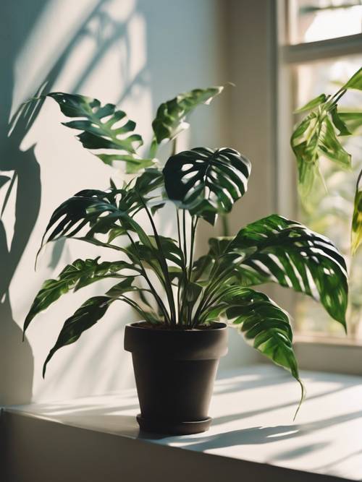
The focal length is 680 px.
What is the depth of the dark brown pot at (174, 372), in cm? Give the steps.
Opposite edges: (174, 328), (174, 435)
Actual size: about 22.3 cm
Size in pixels = 435 - 328 = 107 px
Distance = focal length * actual size / size in pixels = 680 * 22.3 / 107 = 141.7 cm
